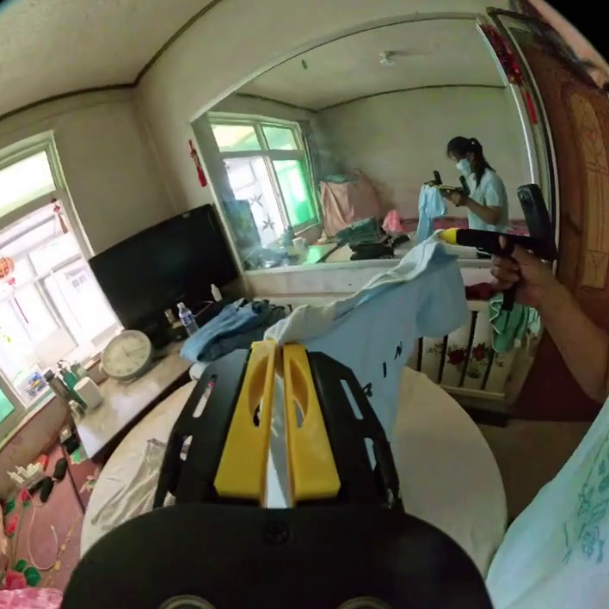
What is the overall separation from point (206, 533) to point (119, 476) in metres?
0.902

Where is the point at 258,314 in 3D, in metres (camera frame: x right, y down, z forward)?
(-0.140, 0.028, 0.734)

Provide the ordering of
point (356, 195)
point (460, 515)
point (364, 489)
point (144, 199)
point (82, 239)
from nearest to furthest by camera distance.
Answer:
point (364, 489)
point (460, 515)
point (82, 239)
point (144, 199)
point (356, 195)

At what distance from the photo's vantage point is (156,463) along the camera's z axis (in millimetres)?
489

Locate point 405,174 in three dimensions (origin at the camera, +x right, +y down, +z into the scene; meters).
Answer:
(1.437, -1.868, 3.079)

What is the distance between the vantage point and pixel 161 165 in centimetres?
142.0

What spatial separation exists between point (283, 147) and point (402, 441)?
319.2cm

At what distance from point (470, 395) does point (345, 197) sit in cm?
273.7

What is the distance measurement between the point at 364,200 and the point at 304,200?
830 millimetres

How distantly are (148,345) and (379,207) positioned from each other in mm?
3482

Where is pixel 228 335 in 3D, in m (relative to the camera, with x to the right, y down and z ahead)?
(-0.216, 0.086, 0.662)

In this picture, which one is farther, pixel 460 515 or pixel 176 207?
pixel 176 207

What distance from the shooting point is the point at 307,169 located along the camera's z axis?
10.243ft

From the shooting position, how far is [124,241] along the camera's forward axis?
1132 mm

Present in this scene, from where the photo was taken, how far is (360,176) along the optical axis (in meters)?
3.242

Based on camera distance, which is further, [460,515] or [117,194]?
[117,194]

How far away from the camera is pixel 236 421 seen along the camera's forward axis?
72 millimetres

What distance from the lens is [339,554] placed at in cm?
3.4

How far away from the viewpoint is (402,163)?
118.66 inches

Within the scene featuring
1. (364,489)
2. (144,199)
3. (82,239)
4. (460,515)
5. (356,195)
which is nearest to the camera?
(364,489)

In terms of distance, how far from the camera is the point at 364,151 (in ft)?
10.314

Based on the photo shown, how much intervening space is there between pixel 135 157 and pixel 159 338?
1.275 meters

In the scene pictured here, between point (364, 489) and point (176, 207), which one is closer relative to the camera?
point (364, 489)
